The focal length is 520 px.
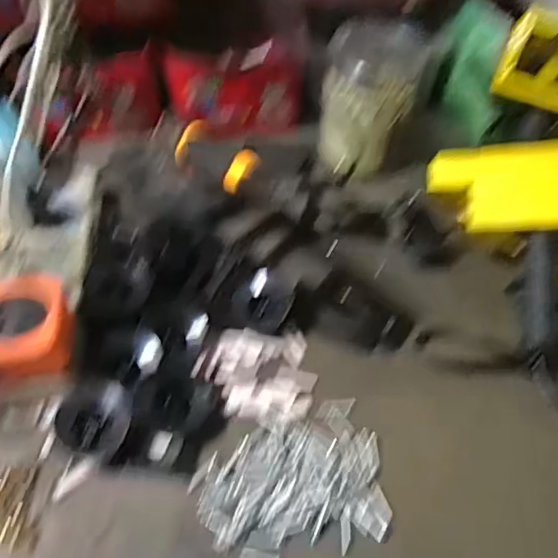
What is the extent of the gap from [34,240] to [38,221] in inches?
0.60

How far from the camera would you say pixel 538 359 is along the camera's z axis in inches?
14.59

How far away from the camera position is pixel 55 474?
326mm

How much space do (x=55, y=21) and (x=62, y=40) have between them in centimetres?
2.4

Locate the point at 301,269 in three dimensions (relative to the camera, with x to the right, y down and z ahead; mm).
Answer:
(19, -8, 431)

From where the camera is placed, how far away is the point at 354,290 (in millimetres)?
430

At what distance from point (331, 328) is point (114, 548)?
0.208 m

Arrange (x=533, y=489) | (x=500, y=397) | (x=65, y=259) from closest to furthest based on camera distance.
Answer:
(x=533, y=489) < (x=500, y=397) < (x=65, y=259)

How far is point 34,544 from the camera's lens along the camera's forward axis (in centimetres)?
30.4

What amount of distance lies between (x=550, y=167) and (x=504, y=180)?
0.032m

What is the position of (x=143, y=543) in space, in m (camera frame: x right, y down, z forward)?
(-0.080, 0.156, 0.304)

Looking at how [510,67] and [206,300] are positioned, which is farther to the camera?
[510,67]

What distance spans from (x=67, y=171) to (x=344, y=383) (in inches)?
12.95

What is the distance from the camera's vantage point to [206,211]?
0.458 m

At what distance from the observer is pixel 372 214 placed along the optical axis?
48.6 cm

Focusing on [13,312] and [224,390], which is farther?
[224,390]

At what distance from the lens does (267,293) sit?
0.410 metres

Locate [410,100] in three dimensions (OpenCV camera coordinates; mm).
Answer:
(125, -169, 489)

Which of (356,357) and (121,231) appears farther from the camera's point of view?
(121,231)

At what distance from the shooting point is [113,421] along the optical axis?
334 mm

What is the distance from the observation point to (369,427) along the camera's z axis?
0.349m

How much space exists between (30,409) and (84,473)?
64 mm

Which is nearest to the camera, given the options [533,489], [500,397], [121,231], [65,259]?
[533,489]
